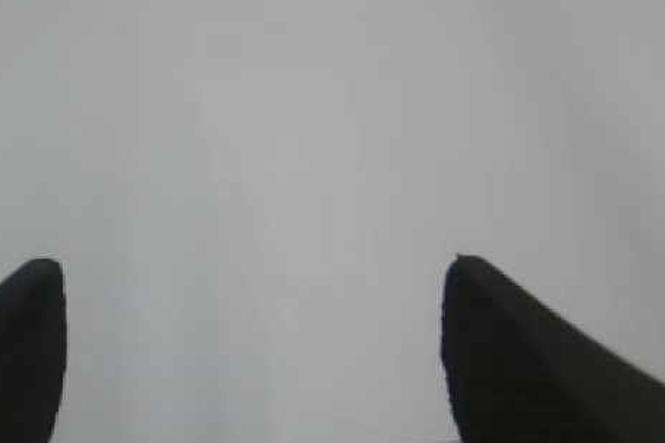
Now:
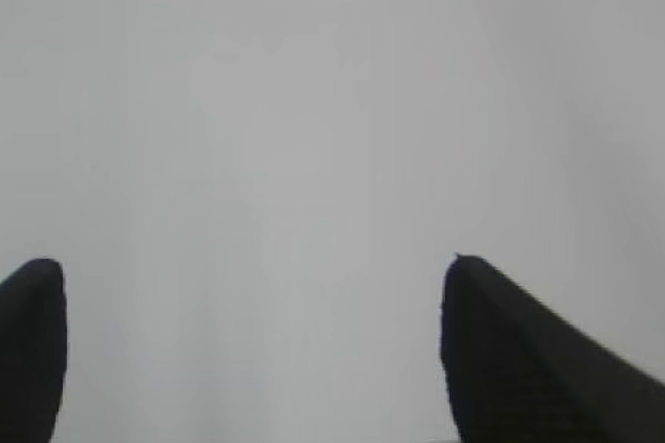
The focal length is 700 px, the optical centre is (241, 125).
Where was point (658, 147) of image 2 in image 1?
[657, 148]
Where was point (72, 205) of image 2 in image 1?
[70, 205]
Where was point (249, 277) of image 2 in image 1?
[248, 278]
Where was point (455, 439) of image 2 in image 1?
[456, 440]
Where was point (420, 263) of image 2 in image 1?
[419, 263]
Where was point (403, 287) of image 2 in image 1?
[402, 288]
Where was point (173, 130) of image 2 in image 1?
[172, 130]
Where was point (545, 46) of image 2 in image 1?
[544, 47]
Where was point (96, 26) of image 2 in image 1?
[95, 26]
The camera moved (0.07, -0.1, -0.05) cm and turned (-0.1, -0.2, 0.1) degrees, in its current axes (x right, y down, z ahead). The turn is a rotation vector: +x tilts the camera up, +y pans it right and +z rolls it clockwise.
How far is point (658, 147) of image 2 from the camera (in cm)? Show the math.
In image 1: (657, 148)
Lens distortion: small
With the camera's turn undone = (657, 148) rotated by (0.1, 0.2, -0.1) degrees = (660, 146)
Parallax in x = 660 - 658 = 2 px, too small to triangulate
Depth by eye ≈ 43.9 cm
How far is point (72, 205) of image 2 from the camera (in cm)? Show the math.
In image 1: (70, 205)
Lens distortion: small
With the camera's turn undone = (70, 205) rotated by (0.1, 0.2, -0.1) degrees = (73, 204)
Parallax in x = 73 - 72 = 1 px, too small to triangulate
Depth by eye ≈ 40.6 cm
